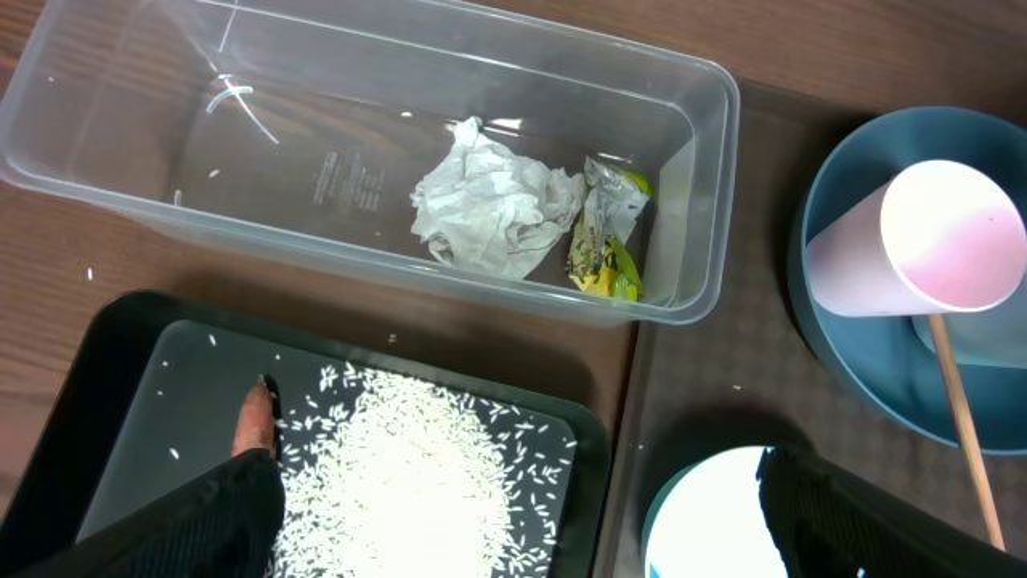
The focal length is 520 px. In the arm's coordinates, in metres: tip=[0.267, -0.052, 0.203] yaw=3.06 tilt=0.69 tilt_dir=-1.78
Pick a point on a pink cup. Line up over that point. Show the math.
Pink cup: at (921, 254)
Going straight down, the gripper lands at: (477, 430)
Gap right in the picture ≈ 0.230 m
Gap up in the picture ≈ 0.094 m
Picture right, in the arm's axes = (cos(yaw), sin(yaw)) = (cos(3.06), sin(3.06)) = (-0.997, 0.082)
Picture up, in the arm's axes = (-sin(yaw), cos(yaw)) = (-0.082, -0.997)
Move = gap right · picture right + gap up · picture up = 0.230 · (-0.997, 0.082) + 0.094 · (-0.082, -0.997) = (-0.237, -0.075) m
Goal = tip + move = (0.267, -0.052) + (-0.237, -0.075) = (0.030, -0.127) m
Distance to move = √((-0.237)² + (-0.075)²) = 0.249 m
Lined up already (within 0.02 m)? 0.249 ≥ 0.02, so no
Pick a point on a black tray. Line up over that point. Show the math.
Black tray: at (61, 506)
Going straight down, the gripper lands at: (477, 430)
Gap right in the picture ≈ -0.208 m
Gap up in the picture ≈ -0.039 m
Picture right, in the arm's axes = (cos(yaw), sin(yaw)) = (cos(3.06), sin(3.06)) = (-0.997, 0.082)
Picture up, in the arm's axes = (-sin(yaw), cos(yaw)) = (-0.082, -0.997)
Move = gap right · picture right + gap up · picture up = -0.208 · (-0.997, 0.082) + (-0.039) · (-0.082, -0.997) = (0.211, 0.022) m
Goal = tip + move = (0.267, -0.052) + (0.211, 0.022) = (0.478, -0.030) m
Distance to move = √(0.211² + 0.022²) = 0.212 m
Lined up already (within 0.02 m)? 0.212 ≥ 0.02, so no
